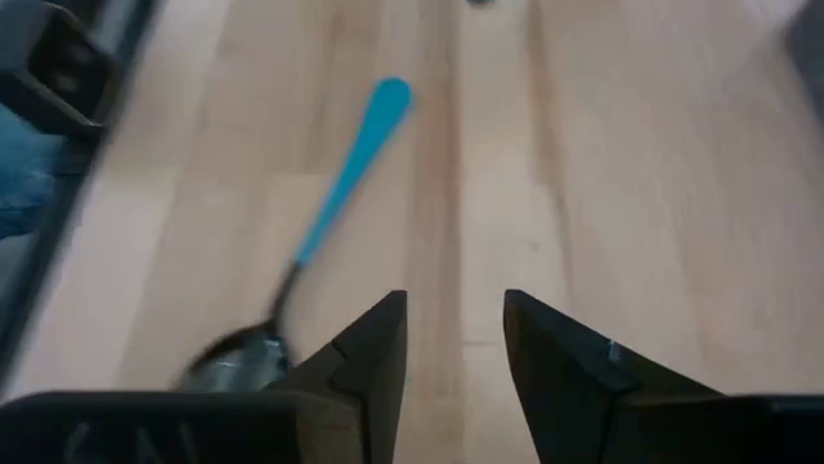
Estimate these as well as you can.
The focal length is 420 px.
Prompt: What two moves in the plane perpendicular to the gripper's axis would put the TCP in line with the blue handle? Give it in m.
Response: 0.023 metres to the left; 0.045 metres up

